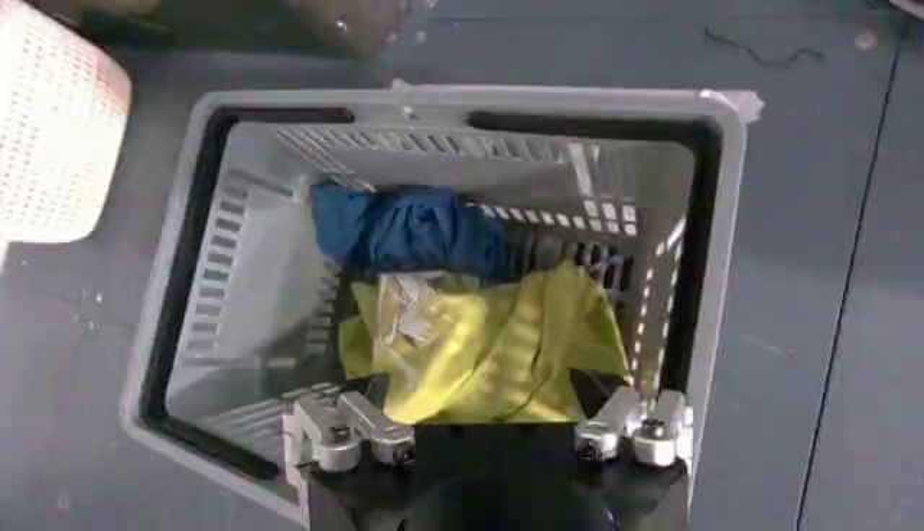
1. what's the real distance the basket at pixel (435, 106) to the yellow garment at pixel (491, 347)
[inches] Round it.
Roughly 9 inches.
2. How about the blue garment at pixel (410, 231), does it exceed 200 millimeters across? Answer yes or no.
No
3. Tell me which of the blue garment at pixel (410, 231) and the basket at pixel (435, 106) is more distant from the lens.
The blue garment is more distant.
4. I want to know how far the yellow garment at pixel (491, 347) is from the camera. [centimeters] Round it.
About 44 centimeters.
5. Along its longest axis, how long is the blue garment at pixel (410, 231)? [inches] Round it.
My estimate is 8 inches.
